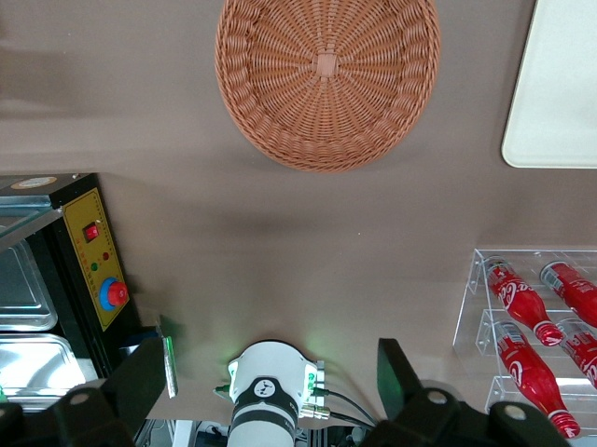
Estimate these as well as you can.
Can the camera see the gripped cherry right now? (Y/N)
N
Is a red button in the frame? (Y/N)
Y
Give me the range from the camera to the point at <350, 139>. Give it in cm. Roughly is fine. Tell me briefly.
About 55 cm.
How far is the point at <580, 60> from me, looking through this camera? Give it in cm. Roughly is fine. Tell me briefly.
Roughly 50 cm.
